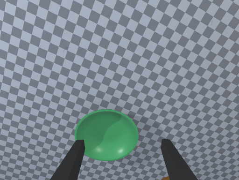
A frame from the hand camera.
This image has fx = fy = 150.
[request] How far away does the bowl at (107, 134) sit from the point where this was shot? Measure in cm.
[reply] I'd say 25.3 cm.
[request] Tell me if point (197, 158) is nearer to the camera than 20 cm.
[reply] No
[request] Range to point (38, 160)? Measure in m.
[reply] Around 0.276 m.
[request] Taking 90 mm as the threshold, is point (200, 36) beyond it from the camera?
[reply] Yes
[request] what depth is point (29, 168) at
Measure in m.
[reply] Depth: 0.283 m.
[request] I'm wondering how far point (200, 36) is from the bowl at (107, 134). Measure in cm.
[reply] About 20.8 cm.
